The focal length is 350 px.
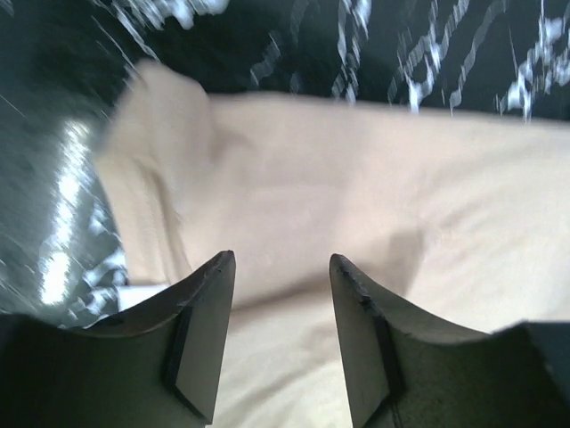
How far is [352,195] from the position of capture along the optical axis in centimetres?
25.1

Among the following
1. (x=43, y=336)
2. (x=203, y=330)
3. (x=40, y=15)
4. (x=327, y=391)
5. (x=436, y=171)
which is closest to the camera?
(x=43, y=336)

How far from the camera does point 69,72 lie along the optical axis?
174mm

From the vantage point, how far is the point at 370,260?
276 millimetres

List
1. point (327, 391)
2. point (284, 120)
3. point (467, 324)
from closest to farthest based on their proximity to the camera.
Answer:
point (284, 120)
point (327, 391)
point (467, 324)

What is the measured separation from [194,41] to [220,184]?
81mm

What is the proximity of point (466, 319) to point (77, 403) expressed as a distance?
0.368 meters

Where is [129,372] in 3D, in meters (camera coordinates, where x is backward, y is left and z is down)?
(-0.054, 0.024, 0.024)

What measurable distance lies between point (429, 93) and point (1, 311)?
1.009 ft

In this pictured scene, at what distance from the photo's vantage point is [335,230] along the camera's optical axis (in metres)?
0.255

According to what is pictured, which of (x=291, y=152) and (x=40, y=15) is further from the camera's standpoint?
(x=291, y=152)

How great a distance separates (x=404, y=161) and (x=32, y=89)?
232mm

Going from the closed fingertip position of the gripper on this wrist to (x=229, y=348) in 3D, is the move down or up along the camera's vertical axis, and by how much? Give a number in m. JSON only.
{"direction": "down", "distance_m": 0.078}

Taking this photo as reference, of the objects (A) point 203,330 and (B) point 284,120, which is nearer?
(A) point 203,330

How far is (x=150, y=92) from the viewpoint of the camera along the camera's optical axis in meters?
0.189

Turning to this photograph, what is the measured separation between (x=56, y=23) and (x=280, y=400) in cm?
29.8

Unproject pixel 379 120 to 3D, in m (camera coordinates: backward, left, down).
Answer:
(-0.241, -0.065, -0.067)

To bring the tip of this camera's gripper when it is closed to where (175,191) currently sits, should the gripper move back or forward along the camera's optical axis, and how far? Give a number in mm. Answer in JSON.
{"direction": "forward", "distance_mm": 58}

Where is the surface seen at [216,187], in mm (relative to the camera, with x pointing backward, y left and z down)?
(-215, 43, -18)

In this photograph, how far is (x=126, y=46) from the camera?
0.586ft

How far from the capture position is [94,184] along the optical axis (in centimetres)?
19.4

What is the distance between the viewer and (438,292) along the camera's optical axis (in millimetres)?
315

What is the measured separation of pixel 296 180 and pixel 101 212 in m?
0.120

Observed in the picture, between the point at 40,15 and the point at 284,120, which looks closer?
the point at 40,15

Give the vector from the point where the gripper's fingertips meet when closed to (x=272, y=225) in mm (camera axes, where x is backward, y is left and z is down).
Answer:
(-87, 8, -14)

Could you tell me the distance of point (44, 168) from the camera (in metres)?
0.183

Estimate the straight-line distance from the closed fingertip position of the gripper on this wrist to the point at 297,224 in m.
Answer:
0.095
